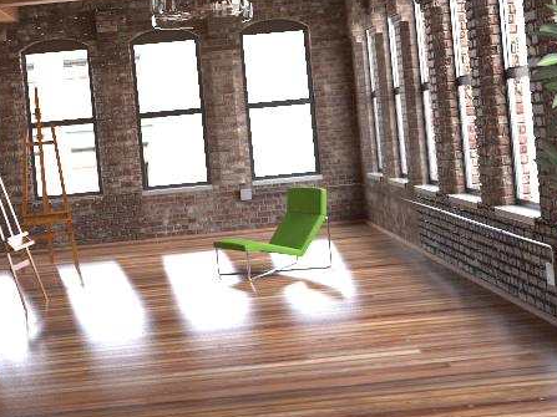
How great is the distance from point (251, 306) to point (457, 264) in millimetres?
2087

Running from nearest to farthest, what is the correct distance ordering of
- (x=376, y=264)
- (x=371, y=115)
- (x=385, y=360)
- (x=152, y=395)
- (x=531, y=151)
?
(x=152, y=395), (x=385, y=360), (x=531, y=151), (x=376, y=264), (x=371, y=115)

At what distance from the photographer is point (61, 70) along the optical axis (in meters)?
14.7

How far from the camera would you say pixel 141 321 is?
8.81 m

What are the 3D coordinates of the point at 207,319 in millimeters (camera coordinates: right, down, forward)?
(-558, 862, 8681)

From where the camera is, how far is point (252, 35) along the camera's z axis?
49.0 feet

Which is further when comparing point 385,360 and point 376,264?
point 376,264

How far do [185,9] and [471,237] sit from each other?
10.4 ft

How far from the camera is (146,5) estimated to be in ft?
47.8

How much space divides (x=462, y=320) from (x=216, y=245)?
3.69m

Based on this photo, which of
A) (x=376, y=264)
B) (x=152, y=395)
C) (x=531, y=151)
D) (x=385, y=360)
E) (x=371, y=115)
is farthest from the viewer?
(x=371, y=115)

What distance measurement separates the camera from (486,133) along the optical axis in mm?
8698

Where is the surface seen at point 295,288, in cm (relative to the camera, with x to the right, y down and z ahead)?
(15, 70, 987)

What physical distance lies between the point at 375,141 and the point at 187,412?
8.92 meters

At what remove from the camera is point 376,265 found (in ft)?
35.6

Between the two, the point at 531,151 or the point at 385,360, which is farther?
the point at 531,151

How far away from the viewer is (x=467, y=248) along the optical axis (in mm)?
9617

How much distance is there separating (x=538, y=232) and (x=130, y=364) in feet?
9.48

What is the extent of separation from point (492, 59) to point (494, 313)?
1.96 meters

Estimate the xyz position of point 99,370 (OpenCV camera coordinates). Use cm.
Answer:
(-116, 104, 716)

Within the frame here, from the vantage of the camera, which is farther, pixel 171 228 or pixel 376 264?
pixel 171 228

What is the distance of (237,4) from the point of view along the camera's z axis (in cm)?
824

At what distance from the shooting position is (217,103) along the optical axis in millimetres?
14785
